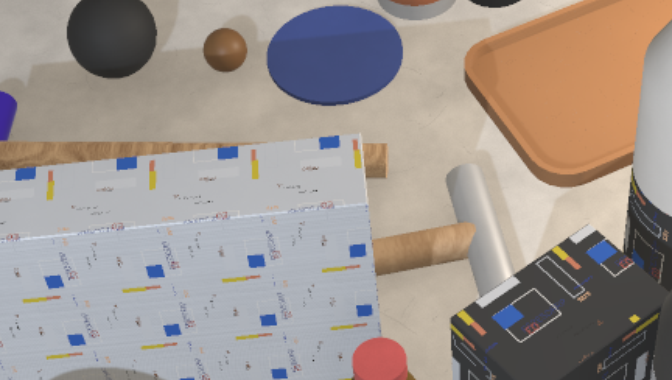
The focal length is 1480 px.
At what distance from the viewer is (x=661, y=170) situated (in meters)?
0.789

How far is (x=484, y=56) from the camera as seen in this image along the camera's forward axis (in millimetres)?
1113

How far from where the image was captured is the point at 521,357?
748mm

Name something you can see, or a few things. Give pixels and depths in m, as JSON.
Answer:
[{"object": "box", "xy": [123, 284], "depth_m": 0.818}, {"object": "ball", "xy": [111, 33], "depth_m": 1.086}]

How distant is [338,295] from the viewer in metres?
0.838

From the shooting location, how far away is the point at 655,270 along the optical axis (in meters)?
0.848

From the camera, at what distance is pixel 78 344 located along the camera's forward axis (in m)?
0.858

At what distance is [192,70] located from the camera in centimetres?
113.4

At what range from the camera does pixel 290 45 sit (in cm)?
113.7
